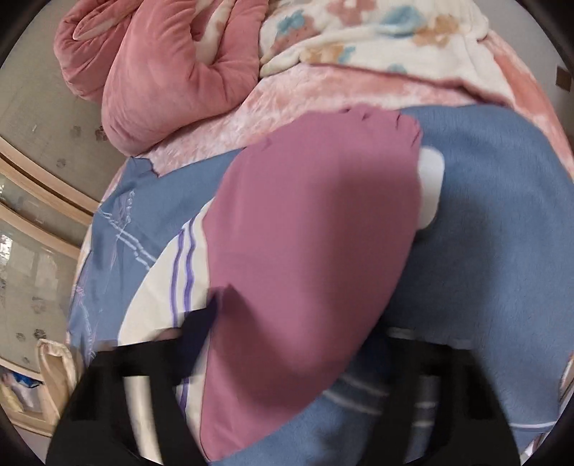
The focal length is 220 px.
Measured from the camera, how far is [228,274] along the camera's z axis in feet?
0.369

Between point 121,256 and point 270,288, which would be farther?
point 121,256

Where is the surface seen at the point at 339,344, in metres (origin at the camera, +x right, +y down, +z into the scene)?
(0.023, 0.045, 0.080)

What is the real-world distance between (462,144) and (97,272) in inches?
26.25

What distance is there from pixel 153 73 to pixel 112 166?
0.761 metres

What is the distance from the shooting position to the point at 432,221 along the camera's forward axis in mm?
97

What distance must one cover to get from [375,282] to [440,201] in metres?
0.063

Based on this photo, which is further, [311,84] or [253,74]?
[253,74]

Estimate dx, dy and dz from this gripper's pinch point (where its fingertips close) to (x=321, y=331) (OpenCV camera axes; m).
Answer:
(0.014, 0.002, -0.049)

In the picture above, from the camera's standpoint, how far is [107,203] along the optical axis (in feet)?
1.599

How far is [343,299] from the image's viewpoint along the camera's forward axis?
0.270 feet

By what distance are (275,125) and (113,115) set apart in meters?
0.396

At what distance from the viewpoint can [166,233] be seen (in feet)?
0.782

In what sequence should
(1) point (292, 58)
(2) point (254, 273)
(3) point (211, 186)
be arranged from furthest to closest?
1. (1) point (292, 58)
2. (3) point (211, 186)
3. (2) point (254, 273)

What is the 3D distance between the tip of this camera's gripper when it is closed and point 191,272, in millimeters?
68

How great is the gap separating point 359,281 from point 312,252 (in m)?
0.022

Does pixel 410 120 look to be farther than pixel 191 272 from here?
No

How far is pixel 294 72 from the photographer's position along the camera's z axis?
27.2 cm

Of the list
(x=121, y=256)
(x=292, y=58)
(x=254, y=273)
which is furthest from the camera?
(x=121, y=256)

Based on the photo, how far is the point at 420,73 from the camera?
134 mm

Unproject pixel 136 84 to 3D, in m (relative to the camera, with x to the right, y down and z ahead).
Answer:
(-0.248, -0.253, 0.244)

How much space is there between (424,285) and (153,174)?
0.441 metres

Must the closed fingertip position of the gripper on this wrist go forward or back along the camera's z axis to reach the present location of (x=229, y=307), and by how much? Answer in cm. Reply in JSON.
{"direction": "back", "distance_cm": 2.4}

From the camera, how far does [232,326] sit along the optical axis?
10.0 centimetres

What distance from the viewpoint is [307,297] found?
84 mm

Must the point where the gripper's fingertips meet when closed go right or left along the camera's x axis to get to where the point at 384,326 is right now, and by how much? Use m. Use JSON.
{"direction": "right", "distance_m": 0.048}

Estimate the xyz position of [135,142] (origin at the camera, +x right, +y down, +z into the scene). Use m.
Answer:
(-0.364, -0.225, 0.420)
